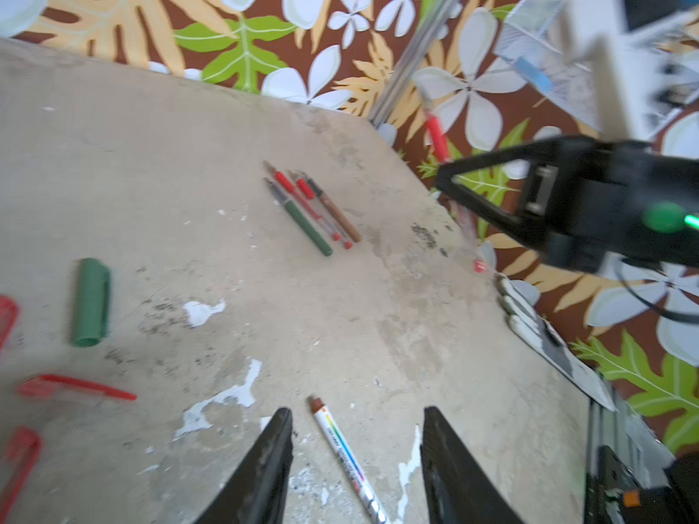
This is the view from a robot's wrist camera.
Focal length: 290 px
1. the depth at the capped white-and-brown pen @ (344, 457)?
0.222 m
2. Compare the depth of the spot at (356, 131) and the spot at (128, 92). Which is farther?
The spot at (356, 131)
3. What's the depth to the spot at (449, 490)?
0.071 m
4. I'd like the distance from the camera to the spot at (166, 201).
0.279 m
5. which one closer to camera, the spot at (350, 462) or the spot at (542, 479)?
The spot at (350, 462)
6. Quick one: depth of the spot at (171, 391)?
0.197 m
